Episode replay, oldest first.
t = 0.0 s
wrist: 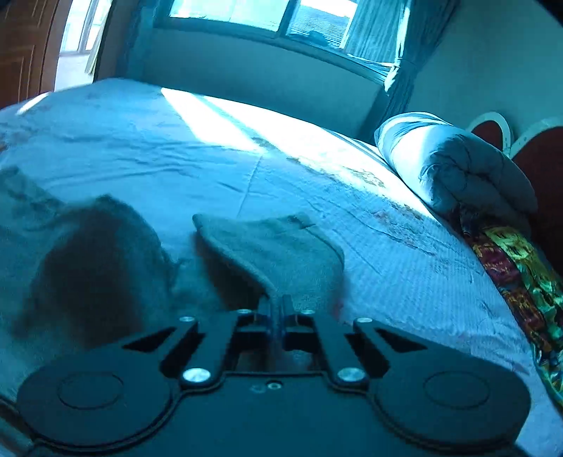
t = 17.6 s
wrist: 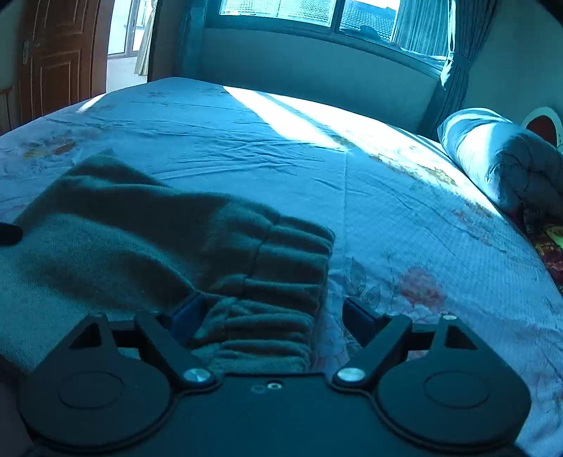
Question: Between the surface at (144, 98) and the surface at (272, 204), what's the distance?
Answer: 76.1 centimetres

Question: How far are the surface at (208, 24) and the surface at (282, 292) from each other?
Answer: 198.7 centimetres

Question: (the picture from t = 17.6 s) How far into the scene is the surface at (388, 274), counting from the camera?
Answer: 24.8 centimetres

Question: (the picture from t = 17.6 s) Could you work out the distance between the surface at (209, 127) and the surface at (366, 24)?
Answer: 181.6 centimetres

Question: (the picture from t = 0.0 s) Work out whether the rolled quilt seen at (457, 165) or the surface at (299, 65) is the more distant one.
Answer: The surface at (299, 65)

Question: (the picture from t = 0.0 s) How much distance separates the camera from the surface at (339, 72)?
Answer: 142.2 centimetres

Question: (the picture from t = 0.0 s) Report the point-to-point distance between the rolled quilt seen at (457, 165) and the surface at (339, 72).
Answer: 121.8 centimetres

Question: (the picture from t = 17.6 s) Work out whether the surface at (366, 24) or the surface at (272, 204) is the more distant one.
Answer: The surface at (366, 24)

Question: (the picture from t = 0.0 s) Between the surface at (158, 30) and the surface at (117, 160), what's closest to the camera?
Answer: The surface at (117, 160)

